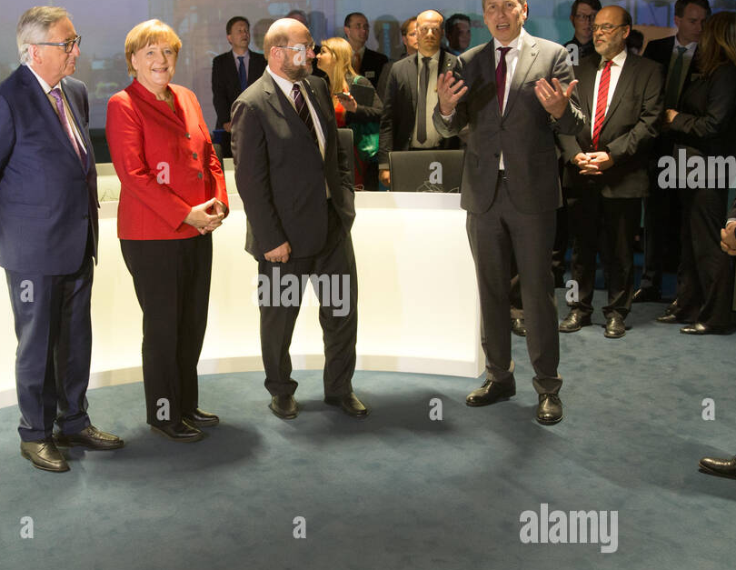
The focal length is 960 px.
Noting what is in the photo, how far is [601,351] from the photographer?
16.8ft

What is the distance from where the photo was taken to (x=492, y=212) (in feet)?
13.5

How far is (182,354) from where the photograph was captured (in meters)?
3.92

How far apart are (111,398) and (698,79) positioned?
353cm

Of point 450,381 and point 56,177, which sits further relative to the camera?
point 450,381

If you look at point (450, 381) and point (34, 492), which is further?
point (450, 381)

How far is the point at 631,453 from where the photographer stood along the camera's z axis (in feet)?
12.3

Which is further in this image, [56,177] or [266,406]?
[266,406]

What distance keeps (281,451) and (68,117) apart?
152 centimetres

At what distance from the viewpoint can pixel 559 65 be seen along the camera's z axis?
13.0 ft

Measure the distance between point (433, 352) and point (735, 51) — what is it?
2280 mm

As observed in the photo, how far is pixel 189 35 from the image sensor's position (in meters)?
8.29

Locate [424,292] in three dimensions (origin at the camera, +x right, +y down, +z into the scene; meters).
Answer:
(0.27, 0.04, 4.68)

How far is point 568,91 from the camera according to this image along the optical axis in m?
3.84

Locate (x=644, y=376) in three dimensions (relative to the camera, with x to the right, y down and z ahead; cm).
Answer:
(132, 44, 469)

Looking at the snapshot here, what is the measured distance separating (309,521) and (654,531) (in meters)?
1.10

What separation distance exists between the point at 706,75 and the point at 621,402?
79.8 inches

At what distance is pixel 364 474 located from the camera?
354cm

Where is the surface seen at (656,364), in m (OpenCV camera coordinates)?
(1.43, 0.40, 4.90)

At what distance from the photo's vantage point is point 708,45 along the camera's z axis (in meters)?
5.28

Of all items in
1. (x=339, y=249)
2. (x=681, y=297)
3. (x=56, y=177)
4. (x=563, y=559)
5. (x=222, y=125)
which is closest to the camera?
(x=563, y=559)

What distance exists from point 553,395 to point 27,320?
7.13 ft

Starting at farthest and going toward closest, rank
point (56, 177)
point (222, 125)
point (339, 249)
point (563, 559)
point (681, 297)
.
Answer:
point (222, 125) → point (681, 297) → point (339, 249) → point (56, 177) → point (563, 559)
